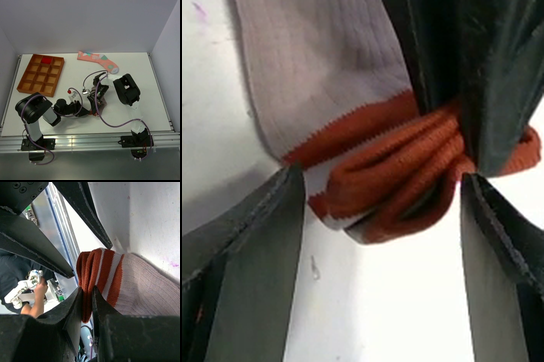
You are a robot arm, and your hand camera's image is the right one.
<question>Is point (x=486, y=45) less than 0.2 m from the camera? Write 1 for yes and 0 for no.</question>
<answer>1</answer>
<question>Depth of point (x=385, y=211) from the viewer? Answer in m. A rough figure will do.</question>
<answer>approximately 0.15 m</answer>
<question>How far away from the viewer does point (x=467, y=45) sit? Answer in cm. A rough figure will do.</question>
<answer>approximately 13 cm</answer>
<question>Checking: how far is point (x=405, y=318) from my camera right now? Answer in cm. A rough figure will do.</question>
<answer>approximately 21 cm</answer>
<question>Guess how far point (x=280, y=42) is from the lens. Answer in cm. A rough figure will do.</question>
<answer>approximately 17 cm</answer>
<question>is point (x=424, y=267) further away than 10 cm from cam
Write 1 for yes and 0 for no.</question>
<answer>1</answer>
